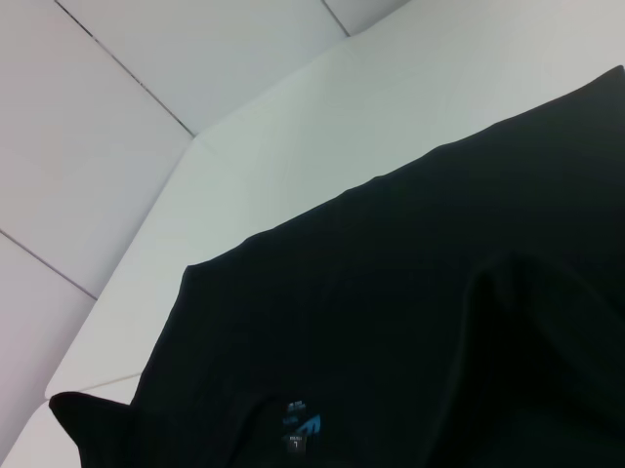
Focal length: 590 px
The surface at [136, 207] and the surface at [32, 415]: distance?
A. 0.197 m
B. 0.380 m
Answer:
B
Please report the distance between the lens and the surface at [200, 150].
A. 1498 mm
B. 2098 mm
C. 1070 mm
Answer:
C
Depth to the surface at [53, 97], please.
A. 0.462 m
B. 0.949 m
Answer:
B
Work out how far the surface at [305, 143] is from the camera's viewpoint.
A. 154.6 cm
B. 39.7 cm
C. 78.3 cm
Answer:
C
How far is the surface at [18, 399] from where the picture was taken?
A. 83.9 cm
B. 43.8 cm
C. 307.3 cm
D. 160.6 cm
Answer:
A
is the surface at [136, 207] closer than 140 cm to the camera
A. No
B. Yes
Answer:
B
